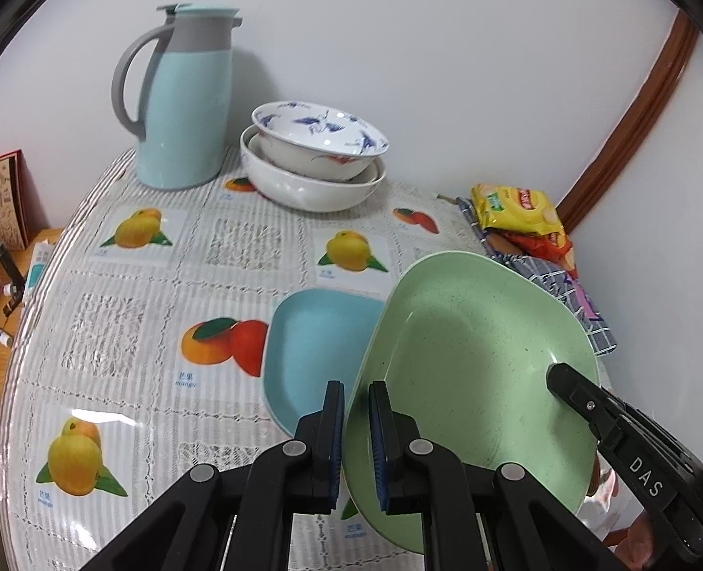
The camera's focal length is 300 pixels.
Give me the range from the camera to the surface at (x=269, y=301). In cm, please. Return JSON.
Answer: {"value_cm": 26.8}
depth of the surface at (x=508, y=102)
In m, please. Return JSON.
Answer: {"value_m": 0.432}
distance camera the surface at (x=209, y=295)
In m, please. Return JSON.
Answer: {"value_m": 0.248}
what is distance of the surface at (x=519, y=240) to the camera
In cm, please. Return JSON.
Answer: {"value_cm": 51.9}
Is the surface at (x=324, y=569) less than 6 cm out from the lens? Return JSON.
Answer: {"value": false}
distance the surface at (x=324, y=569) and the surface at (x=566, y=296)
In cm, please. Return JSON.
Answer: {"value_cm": 54.7}
